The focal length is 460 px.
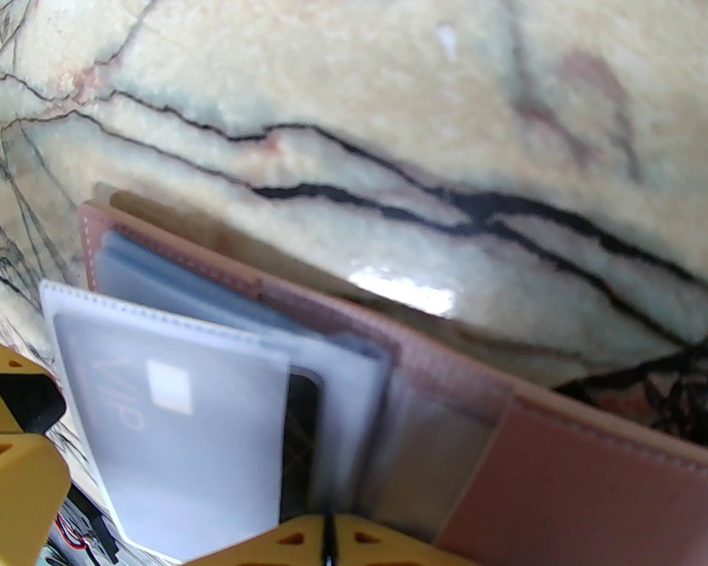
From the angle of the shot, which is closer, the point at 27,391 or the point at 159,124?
the point at 159,124

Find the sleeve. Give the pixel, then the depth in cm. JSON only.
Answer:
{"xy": [342, 385], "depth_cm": 7.0}

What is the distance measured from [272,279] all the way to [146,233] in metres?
0.031

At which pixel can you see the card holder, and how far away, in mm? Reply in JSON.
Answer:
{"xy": [622, 495], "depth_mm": 52}

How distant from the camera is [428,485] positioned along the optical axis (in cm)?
7.2

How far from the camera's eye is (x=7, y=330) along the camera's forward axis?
0.610 ft

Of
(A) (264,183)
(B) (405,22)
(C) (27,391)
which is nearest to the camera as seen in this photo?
(B) (405,22)

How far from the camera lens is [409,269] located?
6.7cm

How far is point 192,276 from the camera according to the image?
7.9 cm

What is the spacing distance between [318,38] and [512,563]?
90mm

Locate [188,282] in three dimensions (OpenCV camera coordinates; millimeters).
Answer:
(-29, 0, 79)

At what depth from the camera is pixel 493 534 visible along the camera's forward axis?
64mm

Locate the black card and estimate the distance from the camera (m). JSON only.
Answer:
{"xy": [302, 433], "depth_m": 0.075}

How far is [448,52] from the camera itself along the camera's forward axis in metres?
0.053

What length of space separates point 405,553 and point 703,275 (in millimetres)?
64

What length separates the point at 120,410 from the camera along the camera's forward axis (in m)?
0.083

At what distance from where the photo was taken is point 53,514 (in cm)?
8.3

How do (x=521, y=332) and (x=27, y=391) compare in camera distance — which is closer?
(x=521, y=332)

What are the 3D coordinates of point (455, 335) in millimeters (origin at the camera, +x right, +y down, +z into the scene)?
(15, 8, 67)

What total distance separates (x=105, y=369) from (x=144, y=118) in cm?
5.1
